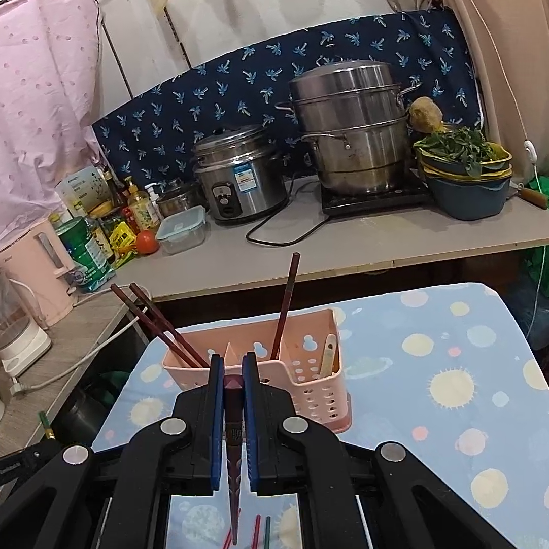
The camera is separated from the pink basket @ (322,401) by 304 mm.
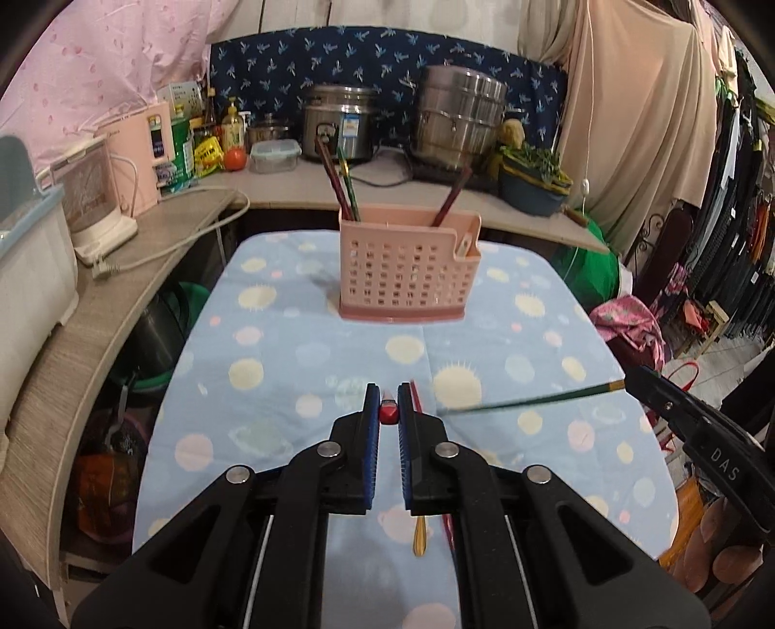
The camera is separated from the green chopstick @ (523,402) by 332 mm.
